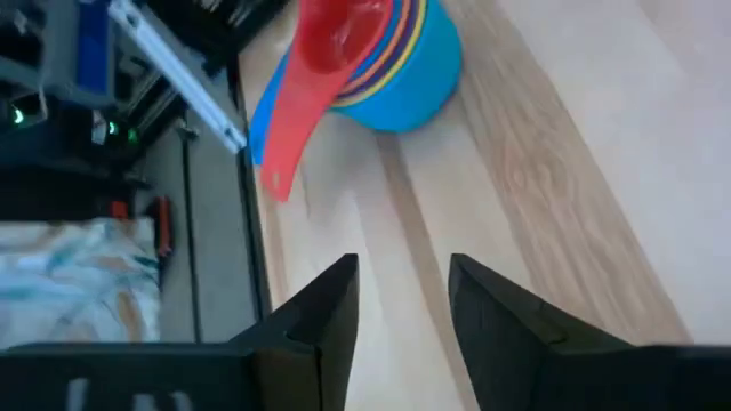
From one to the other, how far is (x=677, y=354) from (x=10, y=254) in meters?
1.813

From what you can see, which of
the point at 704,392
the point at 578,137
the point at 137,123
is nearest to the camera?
the point at 704,392

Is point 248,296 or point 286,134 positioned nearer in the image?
point 286,134

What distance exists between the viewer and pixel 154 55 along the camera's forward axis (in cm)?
30.8

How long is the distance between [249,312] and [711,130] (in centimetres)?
28.2

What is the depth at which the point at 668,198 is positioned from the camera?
13.8cm

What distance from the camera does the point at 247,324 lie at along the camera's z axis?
0.279 meters

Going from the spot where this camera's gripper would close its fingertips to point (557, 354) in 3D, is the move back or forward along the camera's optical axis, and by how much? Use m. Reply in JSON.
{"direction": "back", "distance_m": 0.053}

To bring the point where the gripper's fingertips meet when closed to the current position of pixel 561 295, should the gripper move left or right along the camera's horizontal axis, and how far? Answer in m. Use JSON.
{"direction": "right", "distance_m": 0.069}

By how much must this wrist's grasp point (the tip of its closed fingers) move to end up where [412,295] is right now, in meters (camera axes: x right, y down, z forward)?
(0.011, 0.028, 0.089)

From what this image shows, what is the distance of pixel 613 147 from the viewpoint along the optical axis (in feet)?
0.497

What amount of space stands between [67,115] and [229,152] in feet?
0.878

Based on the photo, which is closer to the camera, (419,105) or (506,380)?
(506,380)

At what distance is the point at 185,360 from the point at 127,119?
53.9cm

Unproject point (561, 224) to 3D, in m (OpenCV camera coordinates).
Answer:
(0.082, 0.007, 0.160)

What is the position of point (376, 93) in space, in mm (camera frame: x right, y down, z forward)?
(2, -55, 178)

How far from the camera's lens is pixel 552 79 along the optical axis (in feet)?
0.560

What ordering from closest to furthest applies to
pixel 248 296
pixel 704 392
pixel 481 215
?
pixel 704 392, pixel 481 215, pixel 248 296

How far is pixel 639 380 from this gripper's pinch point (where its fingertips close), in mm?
72

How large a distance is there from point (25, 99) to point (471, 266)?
535mm

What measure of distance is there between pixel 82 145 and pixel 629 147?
1.815 ft

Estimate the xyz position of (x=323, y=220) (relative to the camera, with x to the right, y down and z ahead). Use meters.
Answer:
(-0.032, 0.008, 0.247)

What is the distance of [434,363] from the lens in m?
0.185

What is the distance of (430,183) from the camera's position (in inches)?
7.97

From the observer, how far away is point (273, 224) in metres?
0.278

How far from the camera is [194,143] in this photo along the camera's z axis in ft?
1.230

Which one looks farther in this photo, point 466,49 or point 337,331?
point 466,49
